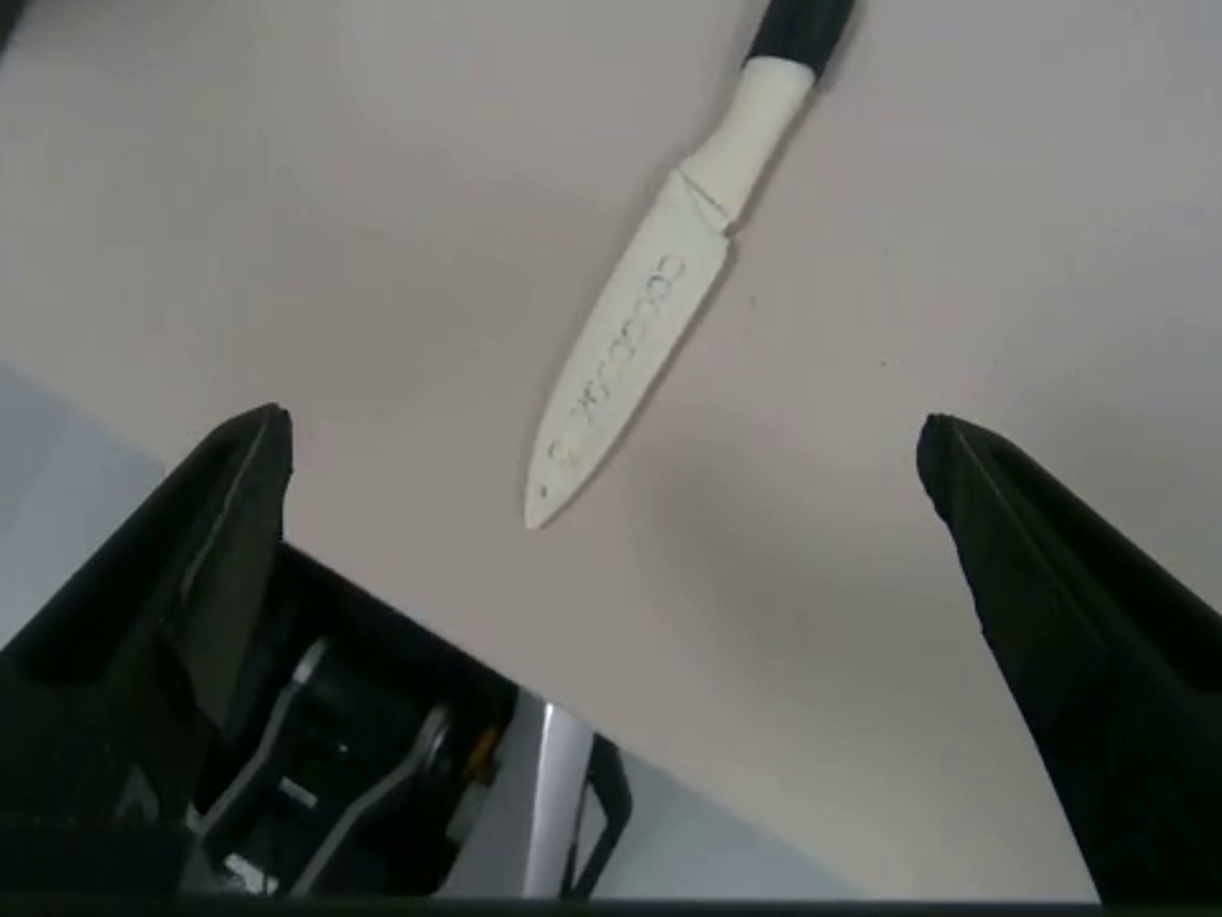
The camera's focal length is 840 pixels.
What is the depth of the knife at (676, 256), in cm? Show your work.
Actual span ≈ 2.8 cm
Edges: (634, 232), (716, 279)
Span in pixels = √((716 − 634)² + (279 − 232)²) = 95 px
Distance = focal length × actual span ÷ span in pixels = 840 × 2.8 ÷ 95 = 24.8 cm
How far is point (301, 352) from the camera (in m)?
0.271
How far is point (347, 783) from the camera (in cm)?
94.4
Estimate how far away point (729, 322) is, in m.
0.248
